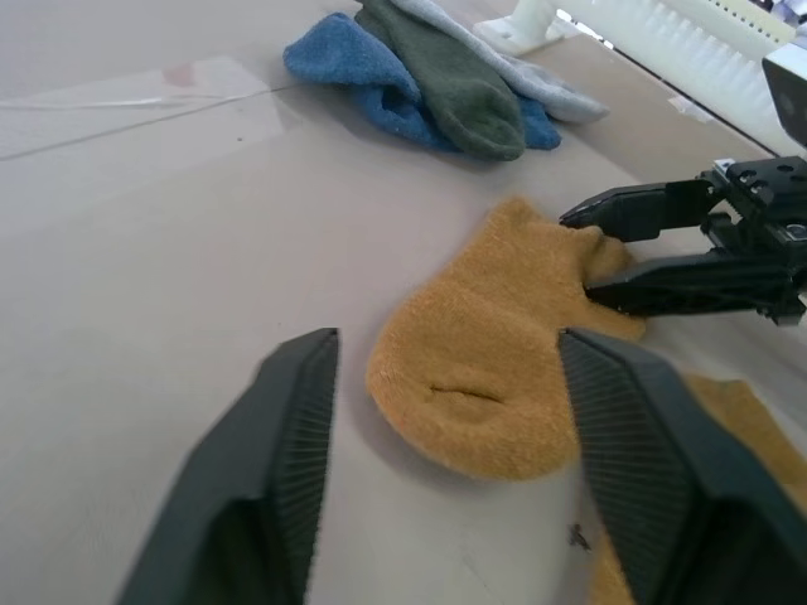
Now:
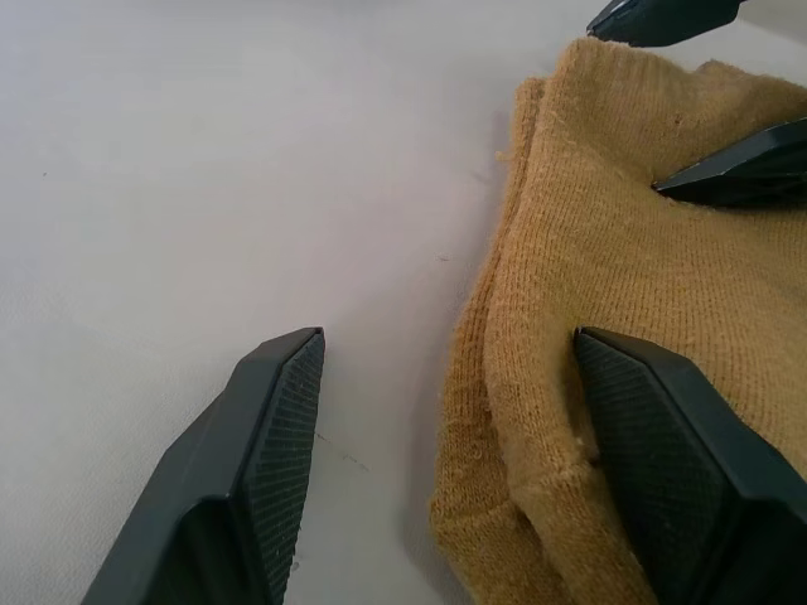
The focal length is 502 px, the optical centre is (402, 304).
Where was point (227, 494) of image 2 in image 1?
on the gripper
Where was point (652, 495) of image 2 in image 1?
on the gripper
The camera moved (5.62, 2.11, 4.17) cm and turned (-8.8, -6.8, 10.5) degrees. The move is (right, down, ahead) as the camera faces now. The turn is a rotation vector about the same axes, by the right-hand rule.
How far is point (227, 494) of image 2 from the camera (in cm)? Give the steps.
Match in image 1: it moves with the camera, so can't triangulate
Estimated depth ≈ 5.8 cm
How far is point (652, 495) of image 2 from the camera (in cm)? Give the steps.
Match in image 1: it moves with the camera, so can't triangulate
Estimated depth ≈ 6.9 cm
